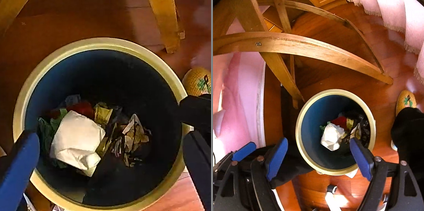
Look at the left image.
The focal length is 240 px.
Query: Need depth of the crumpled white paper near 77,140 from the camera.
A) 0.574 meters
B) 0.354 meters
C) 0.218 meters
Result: B
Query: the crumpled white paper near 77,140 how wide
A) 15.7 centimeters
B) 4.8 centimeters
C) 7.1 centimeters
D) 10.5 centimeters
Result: C
